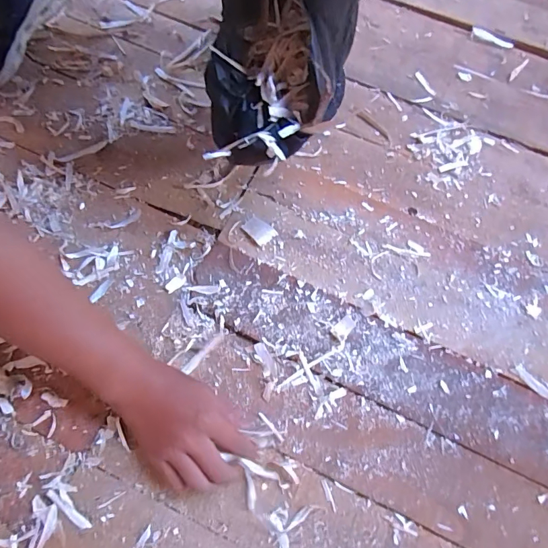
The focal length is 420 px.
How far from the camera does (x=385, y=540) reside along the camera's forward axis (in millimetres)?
399

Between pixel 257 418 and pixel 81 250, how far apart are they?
0.909 ft

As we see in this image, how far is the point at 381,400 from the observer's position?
17.51 inches

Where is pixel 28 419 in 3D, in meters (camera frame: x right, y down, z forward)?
(-0.246, 0.145, 0.410)

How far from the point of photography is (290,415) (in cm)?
43.4

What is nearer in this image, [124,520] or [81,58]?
[124,520]

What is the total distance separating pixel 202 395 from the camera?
1.271 feet

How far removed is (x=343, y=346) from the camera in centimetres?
45.8

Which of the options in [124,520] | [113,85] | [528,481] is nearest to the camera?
[124,520]

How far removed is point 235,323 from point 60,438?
8.15 inches

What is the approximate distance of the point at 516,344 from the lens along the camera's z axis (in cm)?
47.4

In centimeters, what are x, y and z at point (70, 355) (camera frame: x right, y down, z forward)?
(-17.3, 6.9, 34.7)

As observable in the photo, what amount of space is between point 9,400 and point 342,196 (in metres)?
0.44

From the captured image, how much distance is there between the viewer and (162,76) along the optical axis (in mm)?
578

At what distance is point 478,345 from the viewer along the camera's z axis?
1.545 feet

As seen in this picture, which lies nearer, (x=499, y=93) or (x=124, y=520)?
(x=124, y=520)

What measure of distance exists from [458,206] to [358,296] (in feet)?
0.61

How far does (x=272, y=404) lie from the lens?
0.44m

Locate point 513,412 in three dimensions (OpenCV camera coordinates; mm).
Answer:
(250, 145, 447)

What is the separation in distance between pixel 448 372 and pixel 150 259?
0.36 meters

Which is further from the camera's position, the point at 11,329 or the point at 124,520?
the point at 124,520

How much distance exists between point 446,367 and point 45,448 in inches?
16.58

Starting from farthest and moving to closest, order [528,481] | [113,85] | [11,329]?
[113,85] → [528,481] → [11,329]
